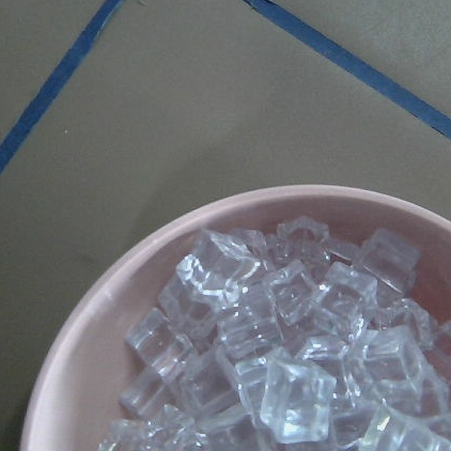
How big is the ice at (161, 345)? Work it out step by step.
Physical size: about 2.9 cm
Endpoints: (139, 322), (183, 367)
Size in pixels = sqrt((183 - 139)^2 + (367 - 322)^2) = 63 px
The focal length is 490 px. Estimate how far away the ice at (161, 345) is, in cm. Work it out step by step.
Distance = focal length * physical size / size in pixels = 490 * 2.9 / 63 = 22.6 cm
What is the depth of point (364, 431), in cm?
19.6
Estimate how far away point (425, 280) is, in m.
0.231
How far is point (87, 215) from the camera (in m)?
0.272
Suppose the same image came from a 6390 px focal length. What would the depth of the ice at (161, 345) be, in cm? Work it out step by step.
Distance = focal length * physical size / size in pixels = 6390 * 2.9 / 63 = 294.1 cm
